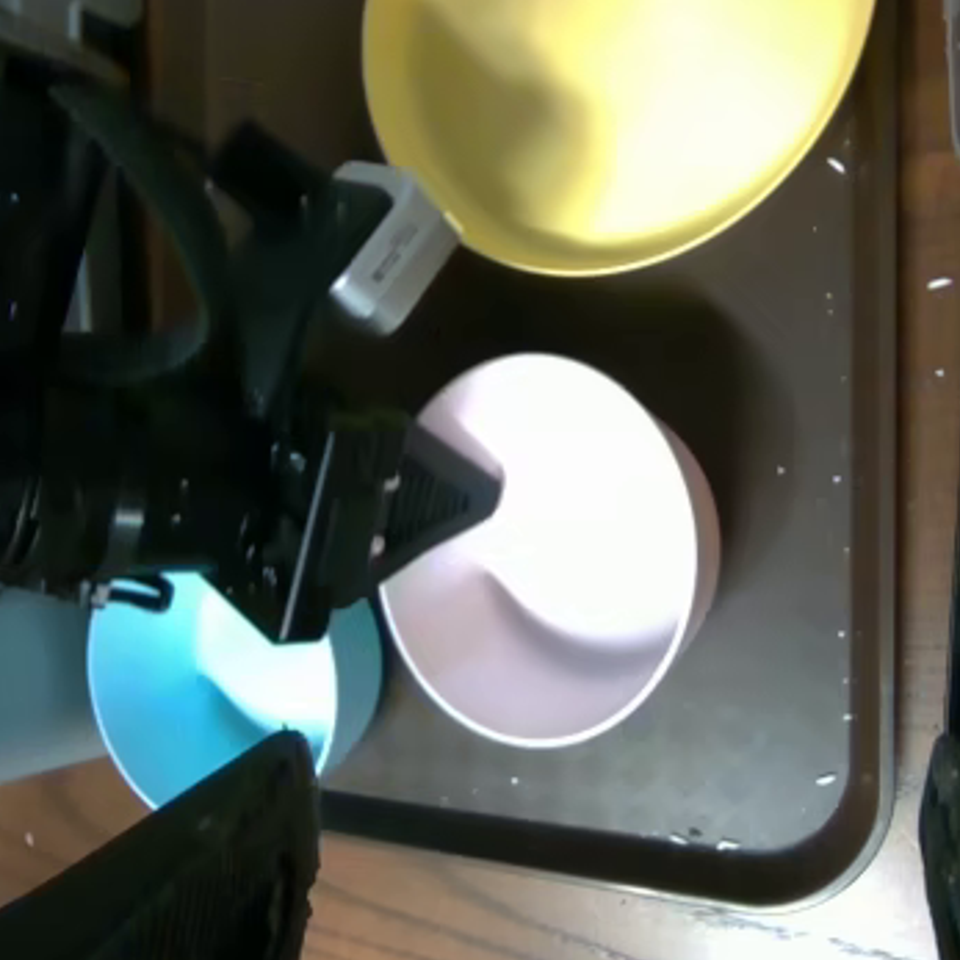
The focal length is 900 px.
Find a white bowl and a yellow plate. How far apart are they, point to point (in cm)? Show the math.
White bowl: at (546, 612), depth ≈ 32.3 cm
Yellow plate: at (601, 114), depth ≈ 31.8 cm
Difference in the image plane ≈ 17.8 cm
Depth difference = 32.3 - 31.8 = 0.5 cm
Total distance = sqrt(difference in the image plane^2 + depth difference^2) = sqrt(17.8^2 + 0.5^2) = 17.8 cm
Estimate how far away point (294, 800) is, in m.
0.093
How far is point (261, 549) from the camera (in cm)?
24.3
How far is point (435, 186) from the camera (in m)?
0.332
